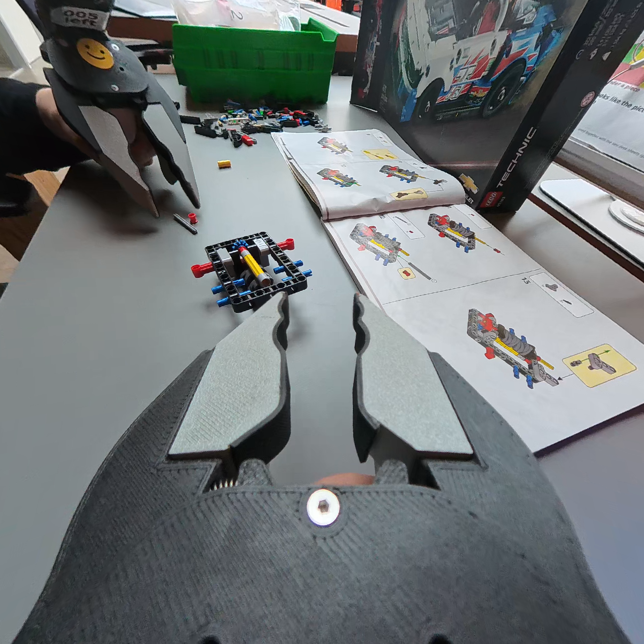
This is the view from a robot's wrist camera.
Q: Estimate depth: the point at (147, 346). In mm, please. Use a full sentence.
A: The depth of the point at (147, 346) is 196 mm.
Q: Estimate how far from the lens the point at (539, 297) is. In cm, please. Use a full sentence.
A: The depth of the point at (539, 297) is 24.8 cm.
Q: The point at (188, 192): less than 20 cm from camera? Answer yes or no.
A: No.
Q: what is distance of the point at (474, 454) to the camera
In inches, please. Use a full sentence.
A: The distance between the lens and the point at (474, 454) is 2.5 in.
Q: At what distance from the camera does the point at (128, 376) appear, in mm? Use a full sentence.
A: From the viewpoint of this photo, the point at (128, 376) is 181 mm away.
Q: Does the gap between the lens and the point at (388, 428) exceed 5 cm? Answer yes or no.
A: Yes.
